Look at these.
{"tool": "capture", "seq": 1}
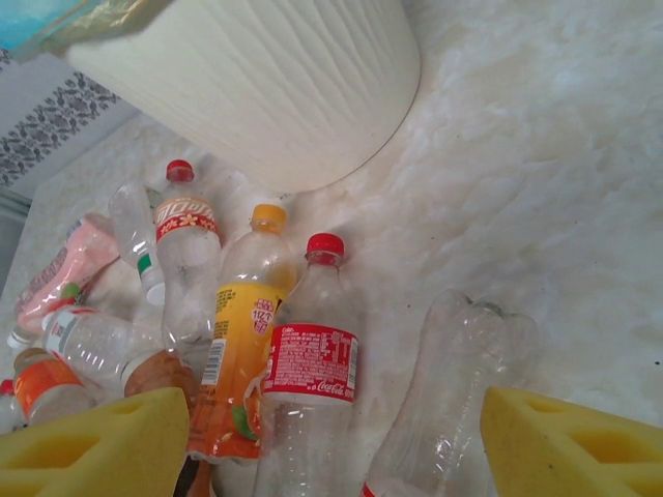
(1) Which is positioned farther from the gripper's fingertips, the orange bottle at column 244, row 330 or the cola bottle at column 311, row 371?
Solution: orange bottle
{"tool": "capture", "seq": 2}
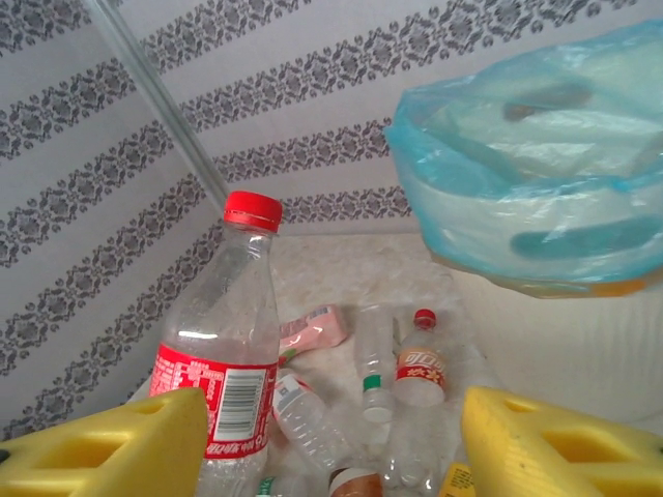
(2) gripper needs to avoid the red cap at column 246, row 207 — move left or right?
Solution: right
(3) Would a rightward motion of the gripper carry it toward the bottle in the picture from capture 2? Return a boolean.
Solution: false
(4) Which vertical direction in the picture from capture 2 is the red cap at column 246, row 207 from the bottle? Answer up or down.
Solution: up
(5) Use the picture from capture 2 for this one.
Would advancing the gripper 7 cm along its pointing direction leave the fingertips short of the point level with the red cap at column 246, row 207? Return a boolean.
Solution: true
